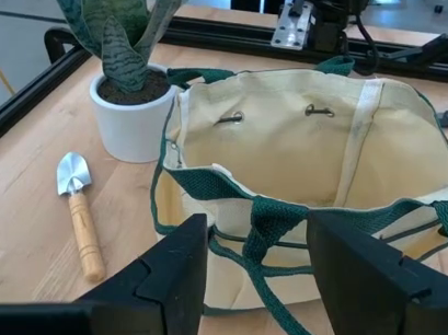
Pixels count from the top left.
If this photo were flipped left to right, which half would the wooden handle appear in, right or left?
right
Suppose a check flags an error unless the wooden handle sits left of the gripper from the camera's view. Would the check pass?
yes
